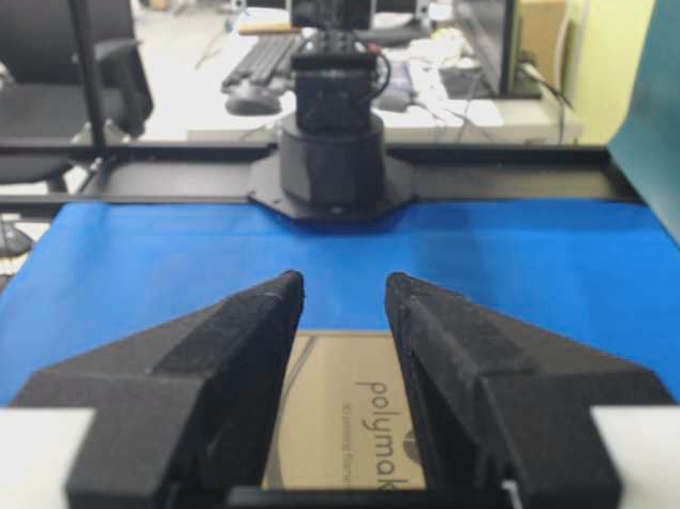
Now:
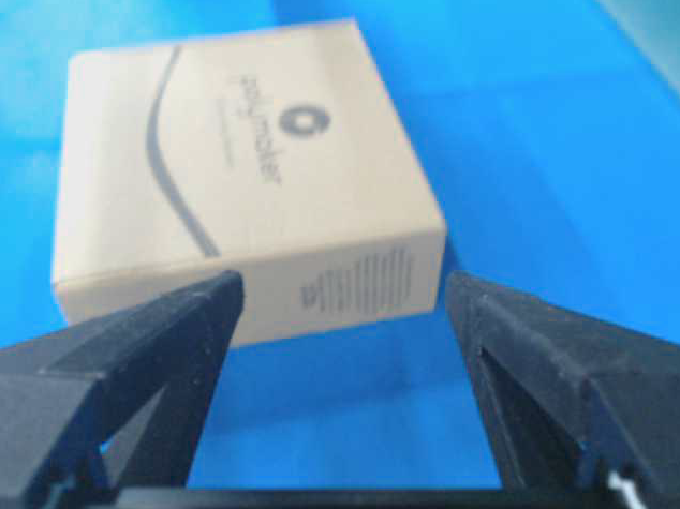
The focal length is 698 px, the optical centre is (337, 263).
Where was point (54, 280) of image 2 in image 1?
out of view
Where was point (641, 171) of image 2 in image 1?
out of view
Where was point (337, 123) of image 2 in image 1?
hidden
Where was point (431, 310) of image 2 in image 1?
out of view
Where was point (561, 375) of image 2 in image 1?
on the gripper
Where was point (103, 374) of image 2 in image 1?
on the gripper
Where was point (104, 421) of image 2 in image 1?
on the gripper
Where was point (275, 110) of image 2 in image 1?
[401, 426]
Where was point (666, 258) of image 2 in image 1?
out of view
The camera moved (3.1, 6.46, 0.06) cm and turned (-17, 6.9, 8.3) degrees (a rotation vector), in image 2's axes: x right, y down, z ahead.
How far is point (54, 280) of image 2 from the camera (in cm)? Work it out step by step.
Match in image 1: out of view, so can't triangulate
Estimated depth ≈ 34.7 cm
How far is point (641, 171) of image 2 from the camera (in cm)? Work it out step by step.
Match in image 1: out of view, so can't triangulate
Estimated depth ≈ 49.8 cm
